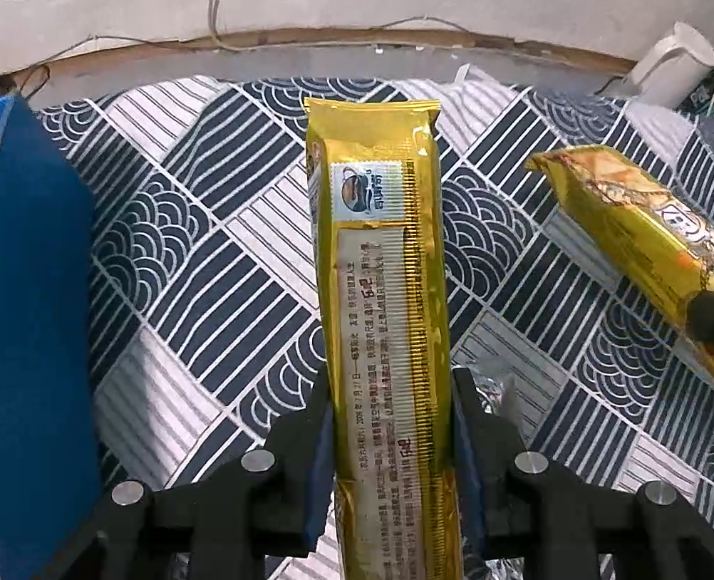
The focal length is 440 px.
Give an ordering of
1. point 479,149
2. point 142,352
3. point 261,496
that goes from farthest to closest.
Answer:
point 479,149
point 142,352
point 261,496

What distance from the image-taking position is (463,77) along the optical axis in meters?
0.78

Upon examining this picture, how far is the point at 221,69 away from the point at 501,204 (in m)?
0.69

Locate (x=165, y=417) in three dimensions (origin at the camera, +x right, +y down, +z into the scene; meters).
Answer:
(-0.105, 0.070, 0.215)

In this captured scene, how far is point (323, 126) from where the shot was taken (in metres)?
0.12

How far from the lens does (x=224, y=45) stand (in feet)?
2.44

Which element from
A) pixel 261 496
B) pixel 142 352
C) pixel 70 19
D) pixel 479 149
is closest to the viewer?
pixel 261 496

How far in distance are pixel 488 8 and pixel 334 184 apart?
2.742 feet

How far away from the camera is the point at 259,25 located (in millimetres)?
723

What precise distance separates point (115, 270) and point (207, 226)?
69mm

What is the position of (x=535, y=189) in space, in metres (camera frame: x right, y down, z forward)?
(0.128, -0.072, 0.289)

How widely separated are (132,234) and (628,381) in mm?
350

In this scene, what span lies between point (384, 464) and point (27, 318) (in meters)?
0.17

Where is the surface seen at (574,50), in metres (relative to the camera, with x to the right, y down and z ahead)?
(0.491, -0.545, 0.800)

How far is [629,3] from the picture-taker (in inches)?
25.17

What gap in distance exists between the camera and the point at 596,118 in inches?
11.72

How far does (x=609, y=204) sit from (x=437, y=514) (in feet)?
0.45

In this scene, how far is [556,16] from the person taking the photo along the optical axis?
707 mm

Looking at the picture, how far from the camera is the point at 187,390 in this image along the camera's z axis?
21.7 cm

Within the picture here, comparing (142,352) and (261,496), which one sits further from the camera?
(142,352)

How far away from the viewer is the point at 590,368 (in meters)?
0.27

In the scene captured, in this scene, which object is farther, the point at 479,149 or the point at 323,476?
the point at 479,149
